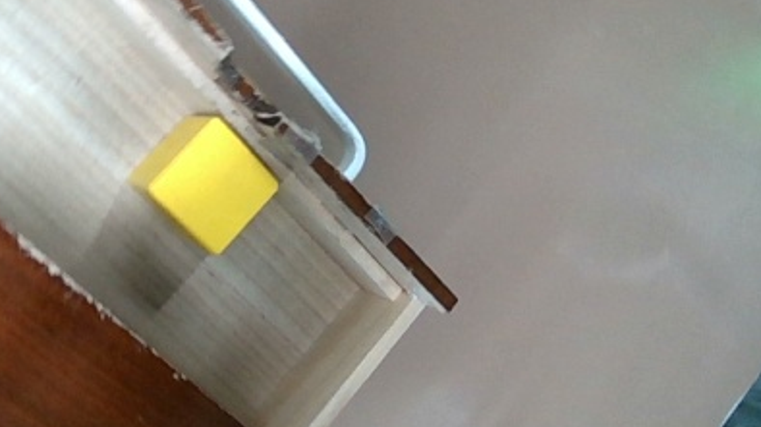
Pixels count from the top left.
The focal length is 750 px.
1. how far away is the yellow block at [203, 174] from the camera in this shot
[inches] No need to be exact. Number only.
14
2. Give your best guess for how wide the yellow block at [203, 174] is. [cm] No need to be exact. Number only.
6
